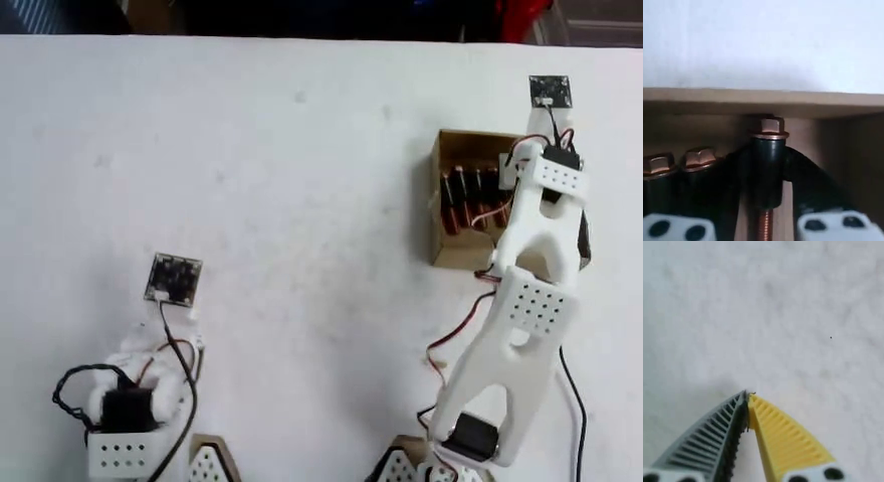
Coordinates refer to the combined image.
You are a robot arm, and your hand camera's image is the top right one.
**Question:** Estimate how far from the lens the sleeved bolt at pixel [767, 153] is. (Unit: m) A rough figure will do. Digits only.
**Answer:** 0.12

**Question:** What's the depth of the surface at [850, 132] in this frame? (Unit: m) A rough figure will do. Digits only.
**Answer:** 0.14

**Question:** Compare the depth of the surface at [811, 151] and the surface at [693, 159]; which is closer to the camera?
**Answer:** surface at [693, 159]

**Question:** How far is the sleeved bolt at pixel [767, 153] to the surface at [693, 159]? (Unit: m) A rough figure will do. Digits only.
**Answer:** 0.04

